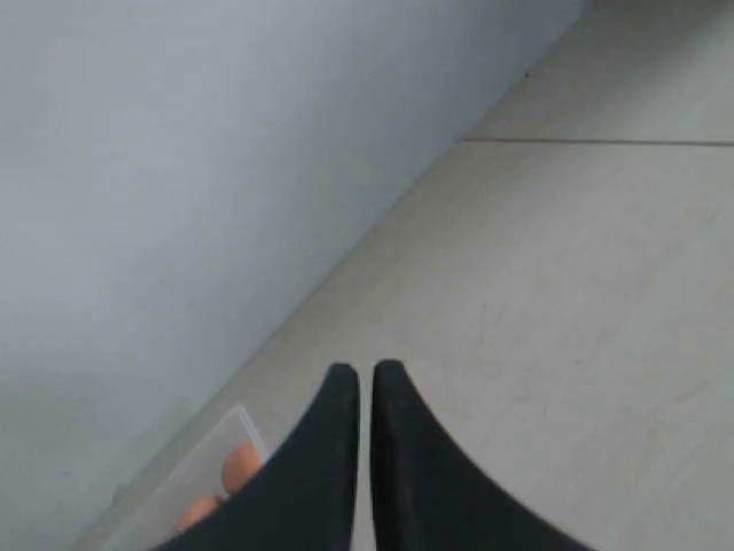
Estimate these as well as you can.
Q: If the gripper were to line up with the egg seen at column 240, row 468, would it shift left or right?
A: left
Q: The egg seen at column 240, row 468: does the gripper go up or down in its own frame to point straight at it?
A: down
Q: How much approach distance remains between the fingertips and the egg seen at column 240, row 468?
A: approximately 10.6 in
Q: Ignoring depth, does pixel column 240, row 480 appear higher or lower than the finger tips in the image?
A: lower
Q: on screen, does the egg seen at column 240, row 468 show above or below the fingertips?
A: below
